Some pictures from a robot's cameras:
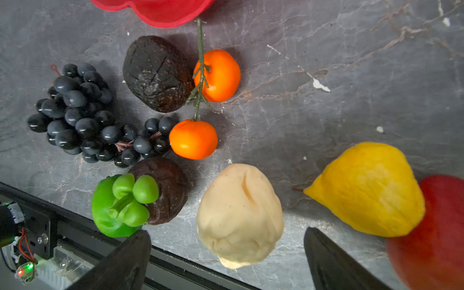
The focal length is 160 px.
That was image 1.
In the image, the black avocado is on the left.
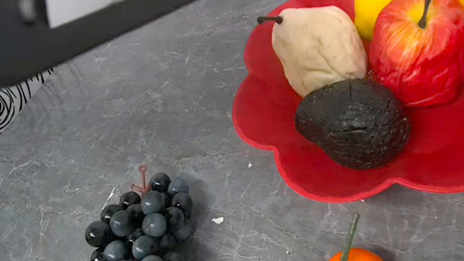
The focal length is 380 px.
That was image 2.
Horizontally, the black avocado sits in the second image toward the right.
